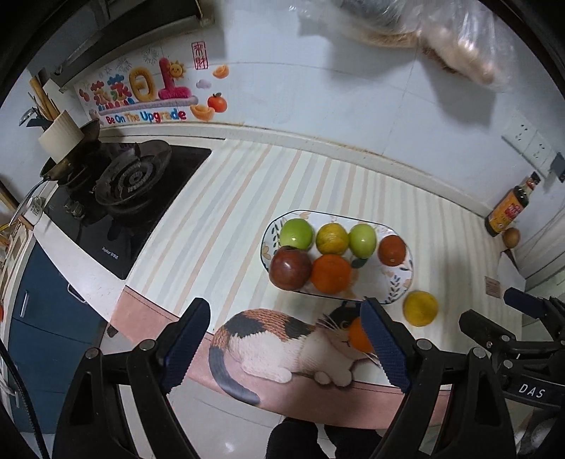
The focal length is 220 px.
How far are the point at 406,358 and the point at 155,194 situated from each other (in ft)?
1.817

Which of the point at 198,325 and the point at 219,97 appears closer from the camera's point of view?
the point at 198,325

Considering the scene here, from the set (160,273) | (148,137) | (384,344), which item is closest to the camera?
(384,344)

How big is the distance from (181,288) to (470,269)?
62.6 centimetres

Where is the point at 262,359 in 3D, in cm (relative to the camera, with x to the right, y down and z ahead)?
(-3.4, 18.4, 30.0)

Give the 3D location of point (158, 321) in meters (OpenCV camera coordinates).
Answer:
(-0.224, 0.144, 0.319)

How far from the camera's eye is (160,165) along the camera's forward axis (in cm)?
45.7

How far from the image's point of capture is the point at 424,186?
47.8 centimetres

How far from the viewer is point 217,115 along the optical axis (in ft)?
1.688

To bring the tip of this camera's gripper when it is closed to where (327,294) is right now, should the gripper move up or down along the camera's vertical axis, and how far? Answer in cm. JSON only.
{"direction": "down", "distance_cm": 4.9}

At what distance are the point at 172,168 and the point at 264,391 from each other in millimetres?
549

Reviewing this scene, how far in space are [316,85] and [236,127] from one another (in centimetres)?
25.3

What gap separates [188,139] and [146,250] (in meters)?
0.375

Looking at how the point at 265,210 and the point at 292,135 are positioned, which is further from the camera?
the point at 292,135

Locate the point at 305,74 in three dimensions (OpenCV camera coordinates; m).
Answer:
(0.045, -0.348, 0.358)

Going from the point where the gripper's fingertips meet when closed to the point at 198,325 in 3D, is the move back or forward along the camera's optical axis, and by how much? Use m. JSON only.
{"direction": "back", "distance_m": 0.034}

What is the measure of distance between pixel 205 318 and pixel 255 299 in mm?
249

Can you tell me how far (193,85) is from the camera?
17.09 inches

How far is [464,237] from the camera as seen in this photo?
414mm

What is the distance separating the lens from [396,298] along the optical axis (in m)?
0.318

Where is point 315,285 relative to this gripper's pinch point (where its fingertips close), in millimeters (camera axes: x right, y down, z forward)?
(48, 34, 192)

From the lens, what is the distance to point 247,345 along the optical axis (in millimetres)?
310

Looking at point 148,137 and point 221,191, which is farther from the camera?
point 148,137

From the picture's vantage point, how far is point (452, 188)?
441mm

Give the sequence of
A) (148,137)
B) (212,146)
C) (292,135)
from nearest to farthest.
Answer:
(292,135), (212,146), (148,137)

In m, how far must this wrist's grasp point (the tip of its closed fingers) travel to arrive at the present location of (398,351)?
0.077

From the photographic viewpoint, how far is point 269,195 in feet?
1.500
